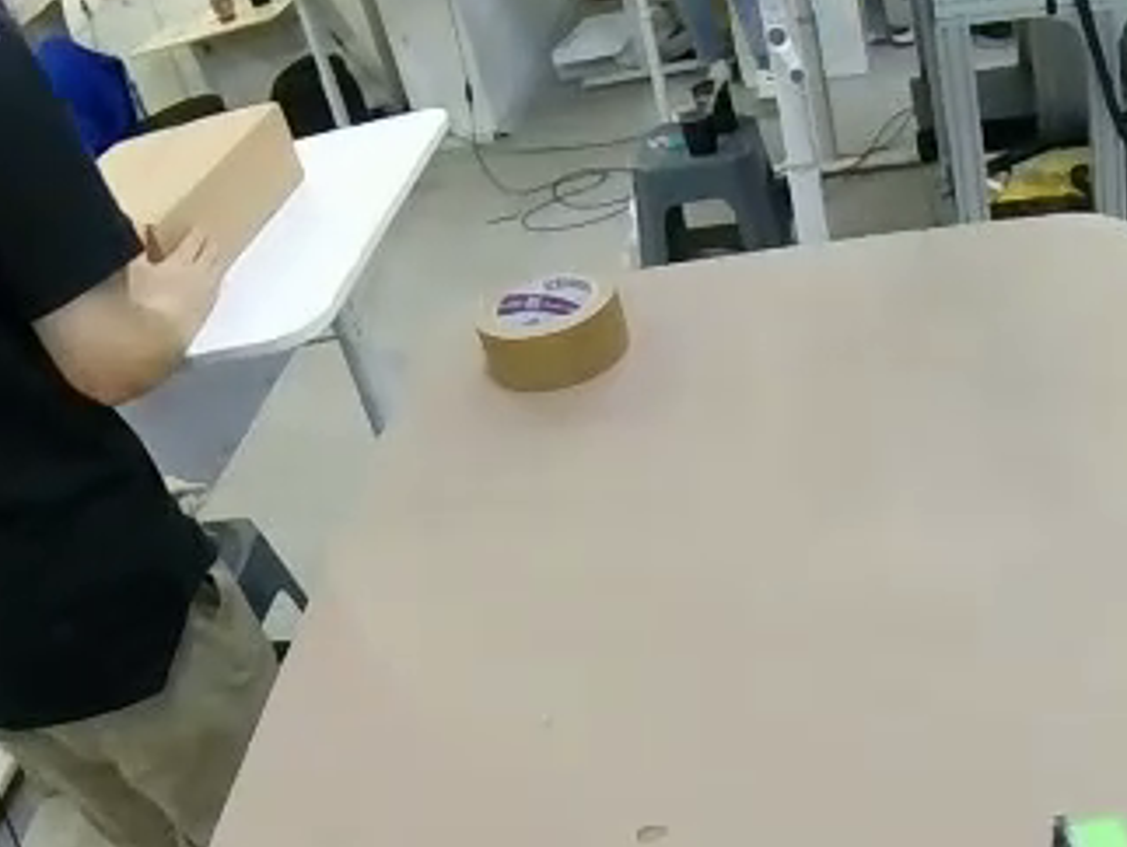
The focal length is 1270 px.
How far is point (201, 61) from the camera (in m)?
3.841
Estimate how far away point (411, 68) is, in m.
3.618
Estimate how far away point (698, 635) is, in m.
0.691
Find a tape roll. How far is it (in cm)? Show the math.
Position in the image: (558, 330)
Edges: (483, 352), (622, 315)
Size in pixels = sqrt((622 - 483)^2 + (352 - 315)^2) = 144 px
True size ≈ 10.5 cm
Depth = focal length * true size / size in pixels = 1270 * 10.5 / 144 = 92.6 cm
